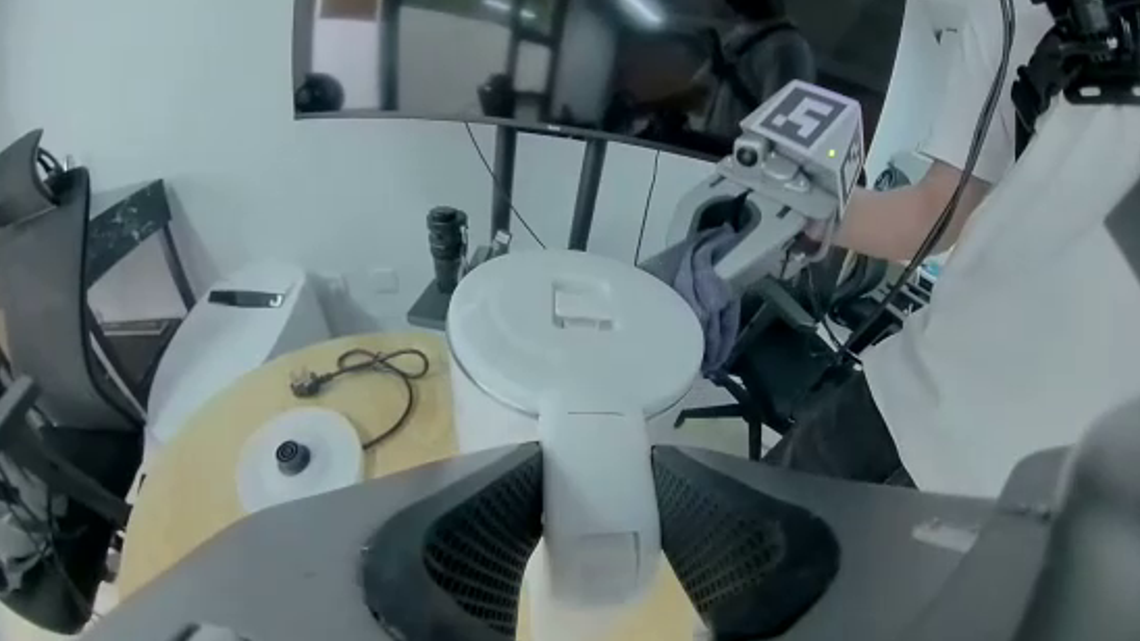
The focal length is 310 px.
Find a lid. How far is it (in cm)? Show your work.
Pixel: (546, 321)
Opposite edges: (448, 330), (701, 334)
Size in the image = √((701 - 448)² + (334 - 330)²) = 253 px
Actual size ≈ 10.8 cm
Depth = focal length × actual size / size in the image = 310 × 10.8 / 253 = 13.2 cm
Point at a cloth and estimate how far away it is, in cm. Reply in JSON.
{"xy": [685, 265], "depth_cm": 19.4}
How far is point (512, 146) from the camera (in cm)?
67.5
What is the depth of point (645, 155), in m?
0.961
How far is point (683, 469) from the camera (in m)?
0.089
